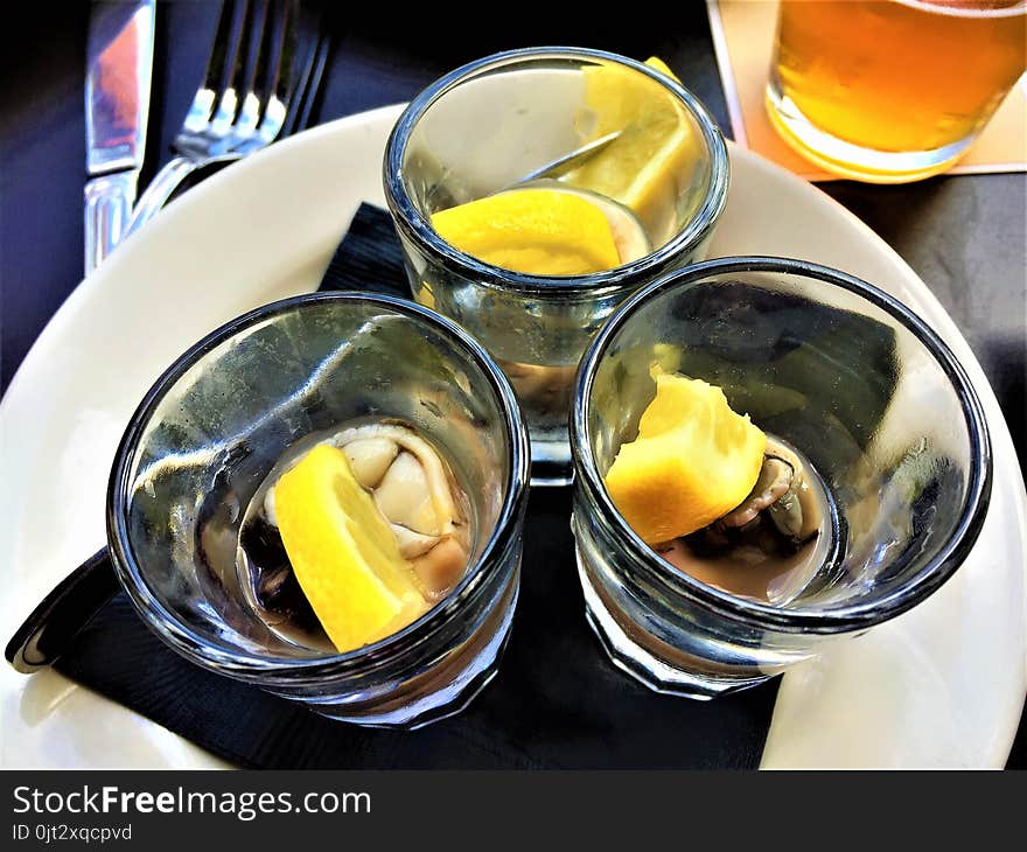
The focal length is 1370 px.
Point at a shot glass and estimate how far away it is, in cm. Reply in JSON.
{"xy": [500, 156], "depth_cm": 28.1}
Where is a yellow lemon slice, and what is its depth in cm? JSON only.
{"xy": [344, 552], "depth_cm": 21.1}
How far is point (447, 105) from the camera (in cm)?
26.5
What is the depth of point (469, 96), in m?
0.267
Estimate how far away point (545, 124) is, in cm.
27.9
